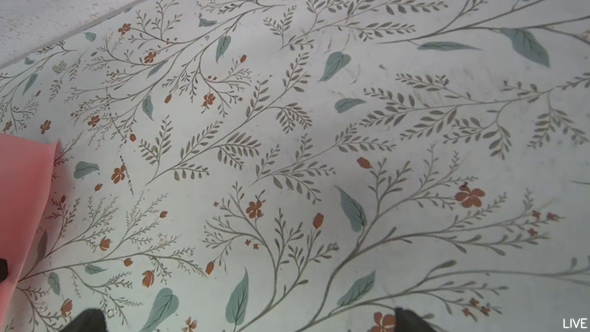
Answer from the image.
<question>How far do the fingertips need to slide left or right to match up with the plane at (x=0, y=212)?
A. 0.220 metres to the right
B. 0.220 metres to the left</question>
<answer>B.</answer>
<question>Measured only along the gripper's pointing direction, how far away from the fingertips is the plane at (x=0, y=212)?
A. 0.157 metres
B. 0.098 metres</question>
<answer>A.</answer>
